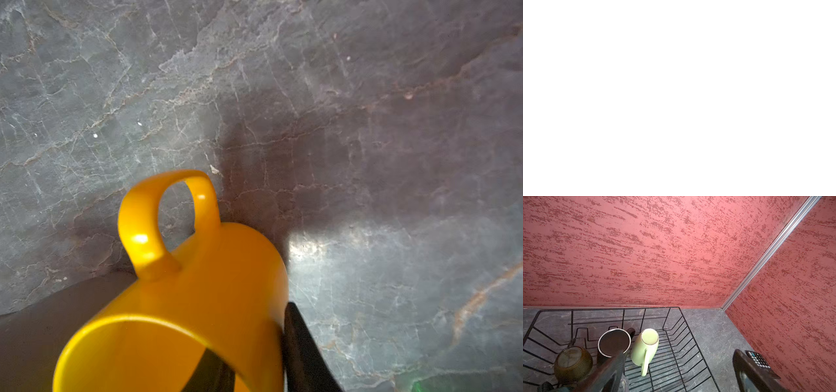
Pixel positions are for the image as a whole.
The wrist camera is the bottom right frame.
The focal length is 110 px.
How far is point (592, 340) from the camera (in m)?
0.39
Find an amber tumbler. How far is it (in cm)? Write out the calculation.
Position in the image: (573, 362)
Edges: (567, 347), (578, 381)
Apparent span = sqrt((578 - 567)^2 + (381 - 347)^2) = 36 px
True span ≈ 8.3 cm
Depth = focal length * true span / apparent span = 110 * 8.3 / 36 = 25.4 cm
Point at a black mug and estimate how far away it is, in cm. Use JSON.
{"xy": [614, 343], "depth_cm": 29.8}
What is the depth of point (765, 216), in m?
0.54
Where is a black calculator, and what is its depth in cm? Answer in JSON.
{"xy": [760, 360], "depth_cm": 64.0}
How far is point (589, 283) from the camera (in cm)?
43.2
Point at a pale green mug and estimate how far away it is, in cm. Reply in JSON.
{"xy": [644, 349], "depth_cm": 32.5}
